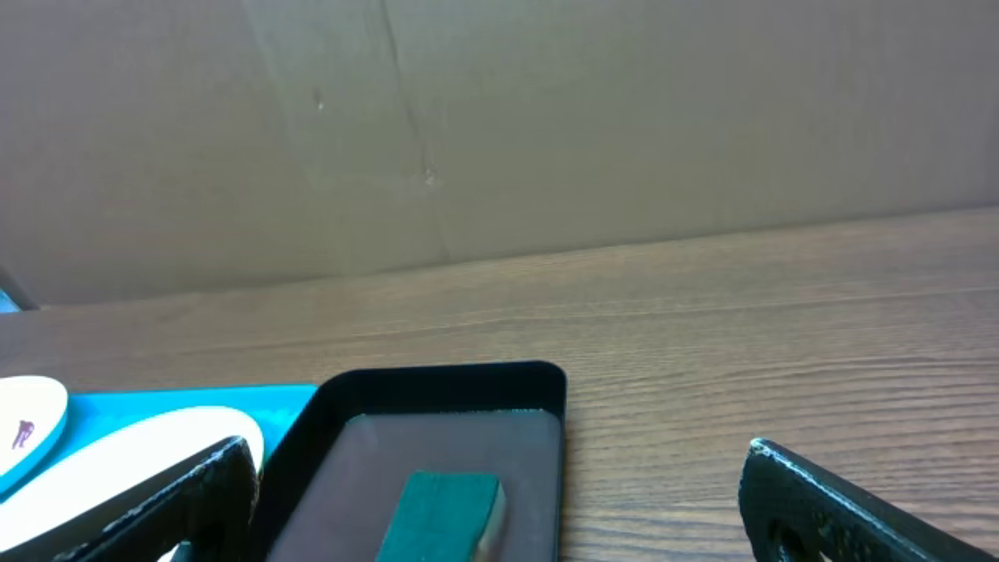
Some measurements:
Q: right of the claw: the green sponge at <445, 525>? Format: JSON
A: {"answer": false}
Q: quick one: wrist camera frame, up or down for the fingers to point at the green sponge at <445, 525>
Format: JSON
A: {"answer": "down"}
